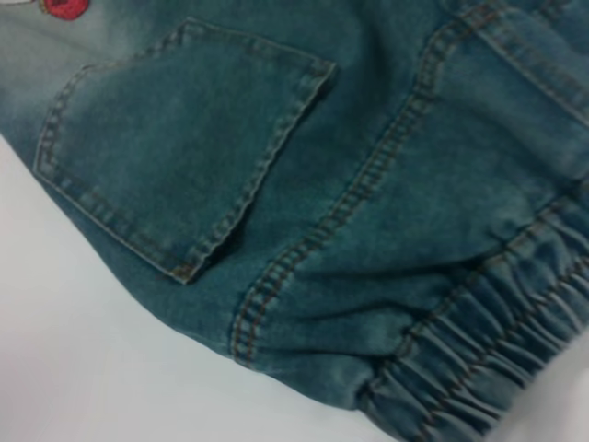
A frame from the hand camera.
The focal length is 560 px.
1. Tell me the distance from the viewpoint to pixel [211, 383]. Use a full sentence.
The distance from the camera to pixel [211, 383] is 241 millimetres.
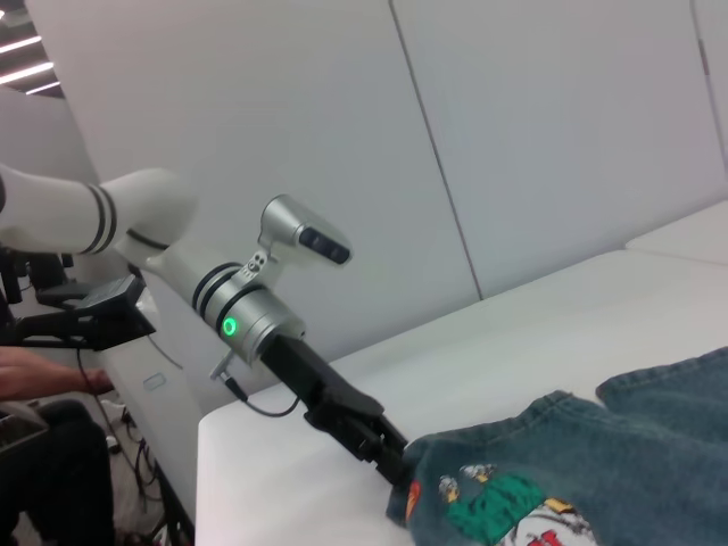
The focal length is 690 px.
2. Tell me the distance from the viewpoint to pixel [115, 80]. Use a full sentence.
The distance from the camera to pixel [115, 80] is 778 millimetres.
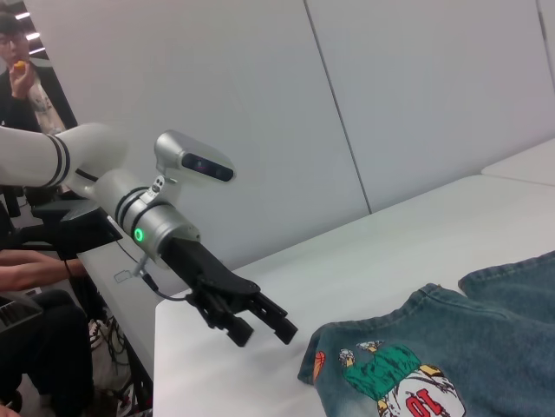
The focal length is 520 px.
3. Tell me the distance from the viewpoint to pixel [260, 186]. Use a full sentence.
The distance from the camera to pixel [260, 186] is 874 millimetres.
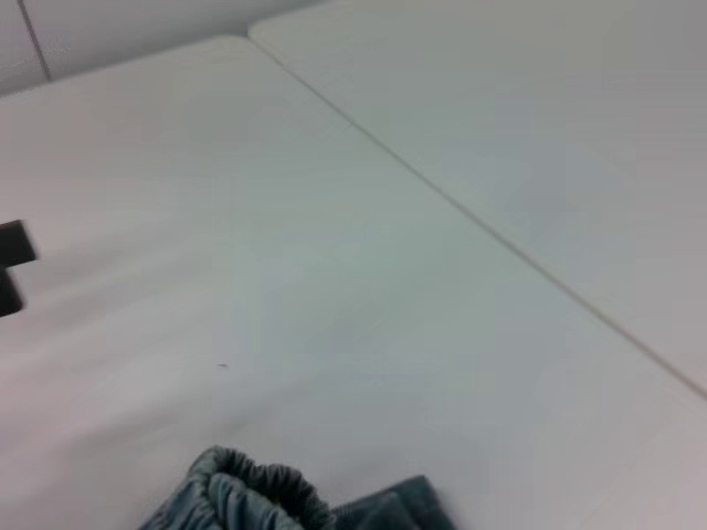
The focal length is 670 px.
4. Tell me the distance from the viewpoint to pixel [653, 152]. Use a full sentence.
The distance from the camera to pixel [653, 152] is 525 millimetres.
